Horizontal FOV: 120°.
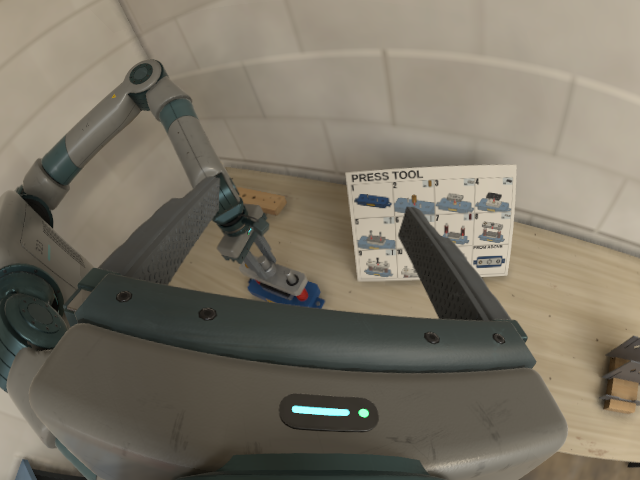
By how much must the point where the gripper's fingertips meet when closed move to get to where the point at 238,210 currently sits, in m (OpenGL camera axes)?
(-0.156, 0.036, -0.383)

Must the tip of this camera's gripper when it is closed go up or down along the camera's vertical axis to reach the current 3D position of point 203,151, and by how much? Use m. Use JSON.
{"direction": "up", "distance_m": 0.146}

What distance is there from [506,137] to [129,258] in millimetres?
804

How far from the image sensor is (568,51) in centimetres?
38.8

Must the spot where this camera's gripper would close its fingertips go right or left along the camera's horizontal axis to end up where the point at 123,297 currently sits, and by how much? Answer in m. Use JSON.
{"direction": "left", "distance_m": 0.046}

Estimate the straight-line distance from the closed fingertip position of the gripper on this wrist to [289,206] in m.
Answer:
0.889

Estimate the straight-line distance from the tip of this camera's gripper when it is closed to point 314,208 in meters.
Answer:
0.845

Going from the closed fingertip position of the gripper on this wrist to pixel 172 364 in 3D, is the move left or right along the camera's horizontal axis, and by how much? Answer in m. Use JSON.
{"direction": "left", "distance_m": 0.025}

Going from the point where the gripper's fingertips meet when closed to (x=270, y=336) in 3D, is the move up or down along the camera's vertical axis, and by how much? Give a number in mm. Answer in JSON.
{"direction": "down", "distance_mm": 45}

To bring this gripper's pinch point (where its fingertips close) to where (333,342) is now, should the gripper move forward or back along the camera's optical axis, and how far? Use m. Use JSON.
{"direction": "back", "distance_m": 0.137}

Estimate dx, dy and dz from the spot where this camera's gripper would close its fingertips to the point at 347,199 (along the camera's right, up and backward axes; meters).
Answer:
(0.099, 0.116, -0.829)

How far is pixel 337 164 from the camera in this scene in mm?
1030

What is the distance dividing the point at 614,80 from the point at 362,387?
2.517ft

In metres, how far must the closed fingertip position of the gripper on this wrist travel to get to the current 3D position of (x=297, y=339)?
0.146

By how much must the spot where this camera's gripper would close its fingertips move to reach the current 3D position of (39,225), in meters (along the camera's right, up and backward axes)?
(-0.514, 0.004, -0.191)

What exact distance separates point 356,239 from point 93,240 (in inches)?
39.48

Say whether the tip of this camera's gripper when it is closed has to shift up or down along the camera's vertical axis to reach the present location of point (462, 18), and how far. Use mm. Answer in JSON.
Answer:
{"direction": "up", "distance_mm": 433}

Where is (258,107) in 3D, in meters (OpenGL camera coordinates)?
(-0.210, 0.453, -0.966)

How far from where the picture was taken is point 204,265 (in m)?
1.016

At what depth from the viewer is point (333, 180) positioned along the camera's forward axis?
3.642 feet
